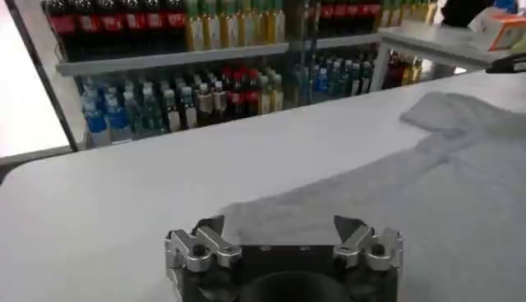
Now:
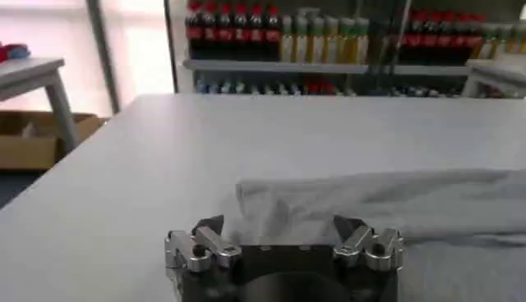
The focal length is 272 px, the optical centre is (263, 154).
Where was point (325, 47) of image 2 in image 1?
[240, 27]
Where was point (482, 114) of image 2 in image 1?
[460, 105]
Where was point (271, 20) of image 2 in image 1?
[171, 0]
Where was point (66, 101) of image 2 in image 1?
out of view
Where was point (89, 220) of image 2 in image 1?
out of view
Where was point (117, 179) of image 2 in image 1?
out of view
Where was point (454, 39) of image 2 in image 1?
[360, 8]
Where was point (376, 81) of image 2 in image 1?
[300, 61]
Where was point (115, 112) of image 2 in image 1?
out of view
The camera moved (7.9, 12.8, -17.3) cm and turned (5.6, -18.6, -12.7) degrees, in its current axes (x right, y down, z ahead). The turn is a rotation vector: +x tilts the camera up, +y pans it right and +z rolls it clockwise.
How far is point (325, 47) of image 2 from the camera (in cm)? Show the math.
Same point in image 1: (240, 27)
Lens distortion: small
Corrected for the turn = (240, 27) rotated by (-5.6, 18.6, 12.7) degrees = (354, 61)
Parallax in x = 354 - 325 = 29 px
Pixels from centre = 354 - 263 = 91 px
Depth = (focal length * move right - pixels from centre * move ahead) / parallax = (272 * 7.9 - 91 * (-17.3)) / 29 = (2148.8 - (-1574.3)) / 29 = 3723.1 / 29 = 128.4 cm
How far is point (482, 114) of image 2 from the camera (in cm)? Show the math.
Same point in image 1: (460, 105)
Lens distortion: small
Corrected for the turn = (460, 105) rotated by (-5.6, 18.6, 12.7) degrees = (648, 192)
Parallax in x = 648 - 482 = 166 px
Pixels from centre = 648 - 263 = 385 px
Depth = (focal length * move right - pixels from centre * move ahead) / parallax = (272 * 7.9 - 385 * (-17.3)) / 166 = (2148.8 - (-6660.5)) / 166 = 8809.3 / 166 = 53.1 cm
